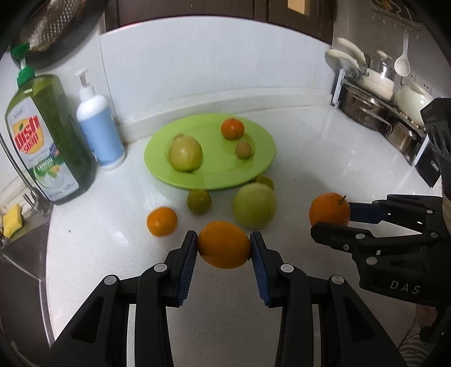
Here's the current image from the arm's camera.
Would shifting the large green fruit at (254, 205) to the right, in the camera's view, reduce its clearance from the small orange at (162, 222)?
Answer: No.
Switching this landscape shot to portrait by rotating it 90 degrees to the right, is the yellow-green apple above or below the large green fruit at (254, 205)?
Answer: Above.
If the white pump bottle at (98, 127) were nudged slightly to the left from the camera's view, would the white pump bottle at (98, 127) and the small brownish fruit at (243, 149) end up further apart or closer together?
Answer: Further apart.
Split the photo with one vertical cut so the small brownish fruit at (243, 149) and the small orange at (162, 222) land in different parts: is the small orange at (162, 222) in the right or left part?
Answer: Left.
If my eyes are on the white pump bottle at (98, 127) and I'm where the camera is, should I glance right or left to spot the yellow-green apple?
Answer: Right.
If this photo were converted to a disparity image with closer points shown lighter, which would be darker, the smooth orange at (223, 245) or the yellow-green apple?
Answer: The yellow-green apple.
